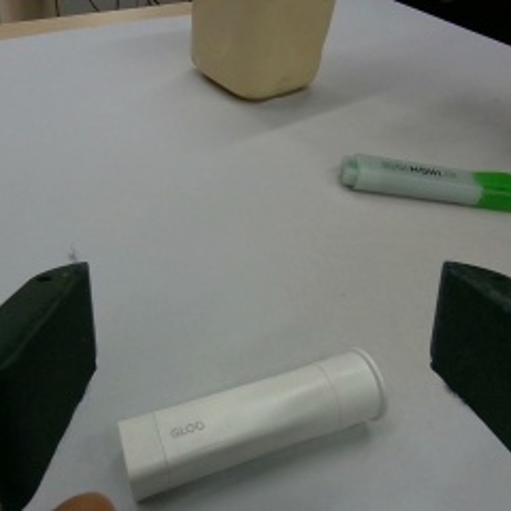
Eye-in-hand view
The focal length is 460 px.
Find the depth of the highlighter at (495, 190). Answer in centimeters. 26.9cm
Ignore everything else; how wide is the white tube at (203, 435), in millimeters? 22mm
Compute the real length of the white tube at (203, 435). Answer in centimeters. 8.5cm
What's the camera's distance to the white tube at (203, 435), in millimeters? 138mm
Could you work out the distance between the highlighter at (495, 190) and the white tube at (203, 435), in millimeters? 230mm
